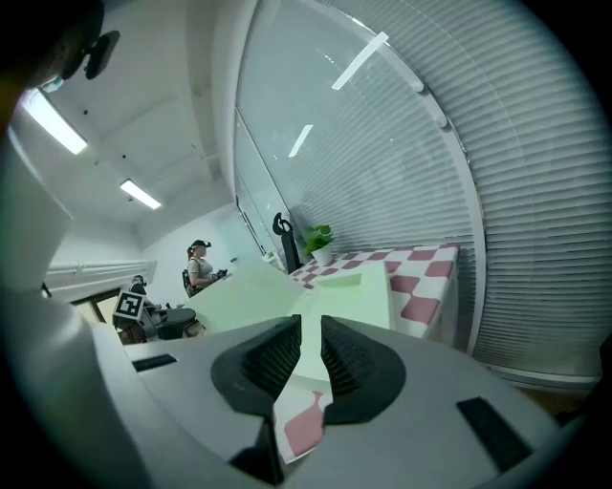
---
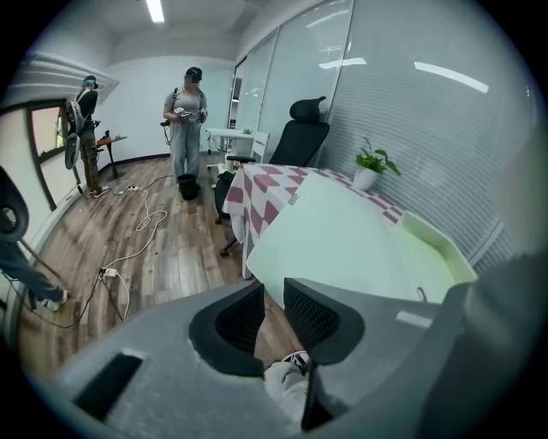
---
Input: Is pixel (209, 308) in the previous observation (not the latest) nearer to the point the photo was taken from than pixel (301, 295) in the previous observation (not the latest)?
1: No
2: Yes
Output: 2
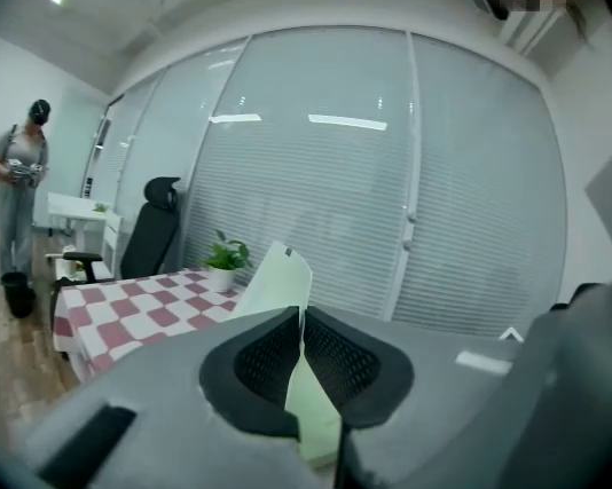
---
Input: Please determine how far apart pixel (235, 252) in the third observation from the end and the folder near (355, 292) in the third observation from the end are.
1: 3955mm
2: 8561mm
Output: 1
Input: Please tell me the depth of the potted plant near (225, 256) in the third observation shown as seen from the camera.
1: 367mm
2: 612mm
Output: 2
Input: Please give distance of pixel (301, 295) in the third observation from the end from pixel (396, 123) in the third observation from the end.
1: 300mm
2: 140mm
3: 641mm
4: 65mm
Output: 3
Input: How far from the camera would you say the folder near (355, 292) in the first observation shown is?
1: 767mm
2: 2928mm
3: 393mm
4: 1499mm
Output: 3
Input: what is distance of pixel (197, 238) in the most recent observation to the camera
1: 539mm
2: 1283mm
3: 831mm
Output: 3
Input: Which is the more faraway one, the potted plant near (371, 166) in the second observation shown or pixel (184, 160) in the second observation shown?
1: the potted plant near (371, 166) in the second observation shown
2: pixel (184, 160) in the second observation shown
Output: 2
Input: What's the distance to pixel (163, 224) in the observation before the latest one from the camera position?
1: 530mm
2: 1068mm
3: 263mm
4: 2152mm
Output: 2
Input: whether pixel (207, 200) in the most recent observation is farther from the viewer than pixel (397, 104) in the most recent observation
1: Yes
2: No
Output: 1
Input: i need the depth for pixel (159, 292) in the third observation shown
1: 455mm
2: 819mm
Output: 1
